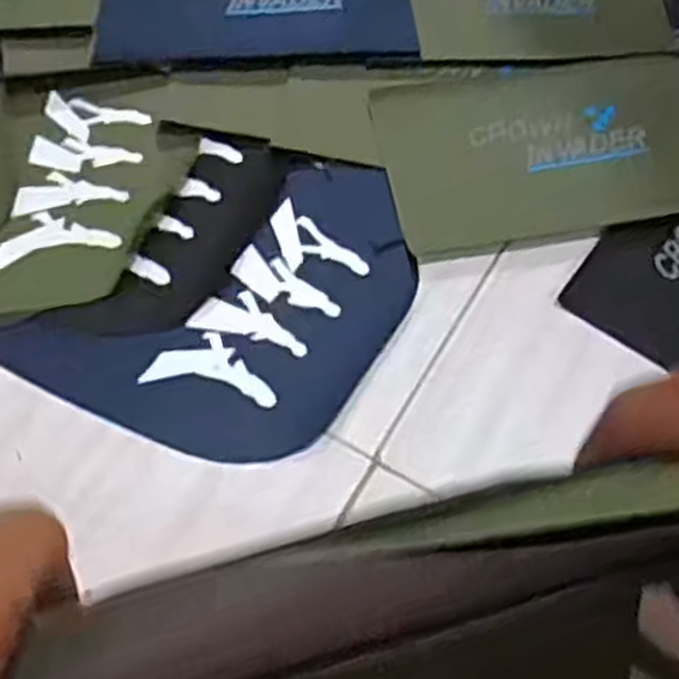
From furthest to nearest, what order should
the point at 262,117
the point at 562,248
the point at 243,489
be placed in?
the point at 262,117
the point at 562,248
the point at 243,489

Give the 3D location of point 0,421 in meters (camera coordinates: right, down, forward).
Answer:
(-0.249, 0.060, 0.649)

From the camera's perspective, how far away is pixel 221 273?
2.367 ft

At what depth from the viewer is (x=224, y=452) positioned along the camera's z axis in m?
0.644

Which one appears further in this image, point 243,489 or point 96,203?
point 96,203

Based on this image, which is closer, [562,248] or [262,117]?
[562,248]

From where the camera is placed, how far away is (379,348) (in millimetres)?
688

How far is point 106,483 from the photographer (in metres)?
0.626

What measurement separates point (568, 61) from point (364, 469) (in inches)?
17.59

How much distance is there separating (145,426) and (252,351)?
0.100m

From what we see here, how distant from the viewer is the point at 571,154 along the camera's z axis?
2.589ft

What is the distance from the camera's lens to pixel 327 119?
80.1cm

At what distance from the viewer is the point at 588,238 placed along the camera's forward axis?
728 mm

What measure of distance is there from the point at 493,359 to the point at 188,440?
244 millimetres

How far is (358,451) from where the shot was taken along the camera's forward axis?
643 mm

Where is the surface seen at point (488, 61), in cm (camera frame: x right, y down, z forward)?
(14.5, -27.2, 82.5)

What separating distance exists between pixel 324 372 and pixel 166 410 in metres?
0.123

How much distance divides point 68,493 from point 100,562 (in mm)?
60

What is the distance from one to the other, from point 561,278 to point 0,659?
2.046ft

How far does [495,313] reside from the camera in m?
0.696

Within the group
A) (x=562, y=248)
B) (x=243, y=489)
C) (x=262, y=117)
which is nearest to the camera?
(x=243, y=489)

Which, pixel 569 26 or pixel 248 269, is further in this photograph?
pixel 569 26

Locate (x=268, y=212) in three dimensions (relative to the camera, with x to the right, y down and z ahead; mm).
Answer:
(-62, -112, 753)
